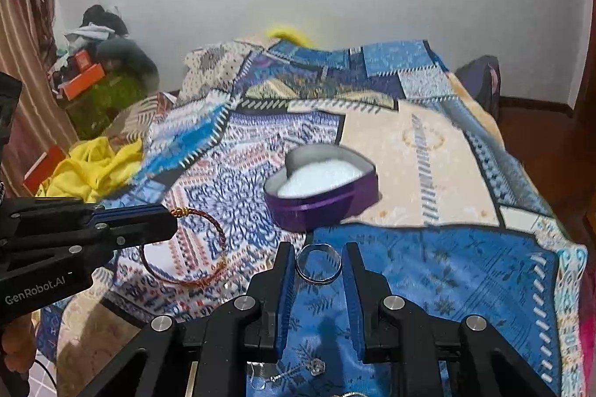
(1) What would you say the width of the purple heart-shaped box at <318, 210> is? Answer in cm. A rough figure will do. Number only.
Solution: 10
(2) What's the depth of the purple heart-shaped box at <318, 210> in this frame? Answer in cm. A rough figure will do. Number only.
Solution: 22
(3) Estimate, in the real 3D scene, the distance from the purple heart-shaped box at <318, 210> to the patterned bedspread at <460, 234>. Answer in cm. A rough figure will do. Number only.
Solution: 12
(4) How far is the patterned bedspread at <460, 234> from me, looking through this camera? Answer in cm. A rough figure will do. Number only.
Solution: 19
